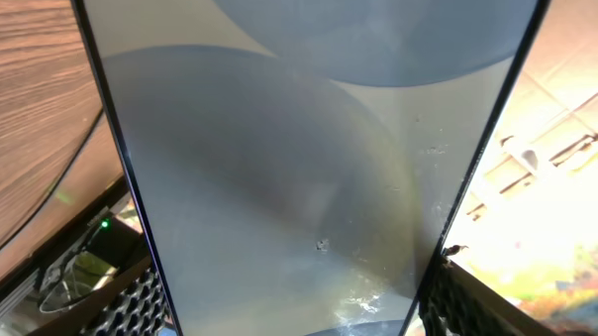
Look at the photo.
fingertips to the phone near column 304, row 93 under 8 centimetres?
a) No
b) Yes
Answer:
b
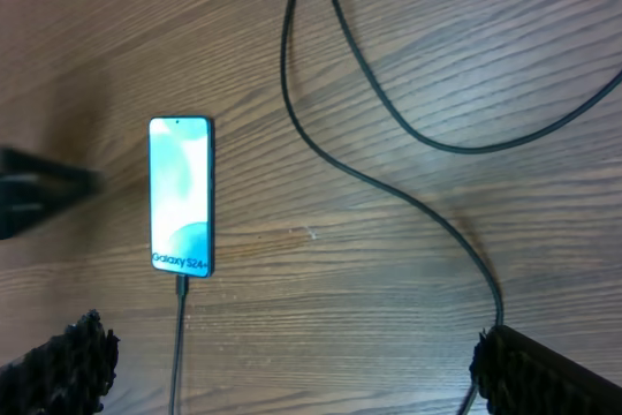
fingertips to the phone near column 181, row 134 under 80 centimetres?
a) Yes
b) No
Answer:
a
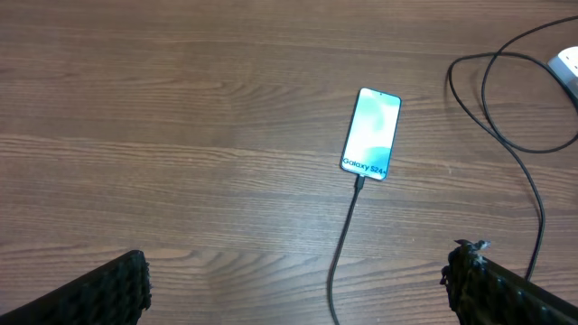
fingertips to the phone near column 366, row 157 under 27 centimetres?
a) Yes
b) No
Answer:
b
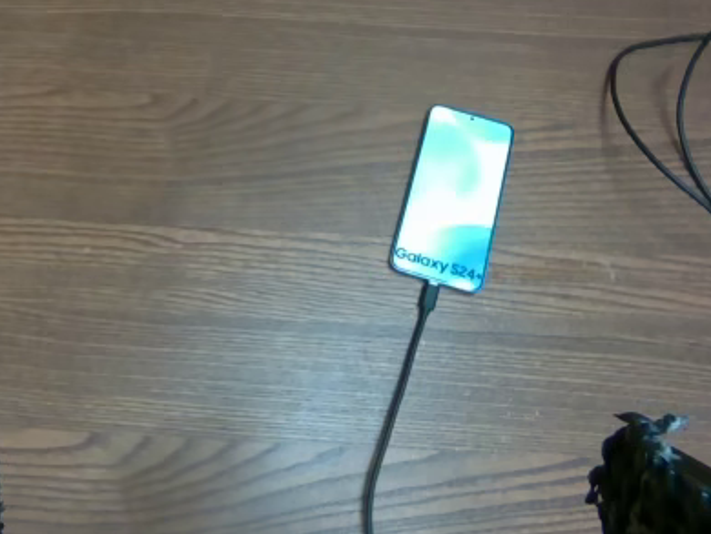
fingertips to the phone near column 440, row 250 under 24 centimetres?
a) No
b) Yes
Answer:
a
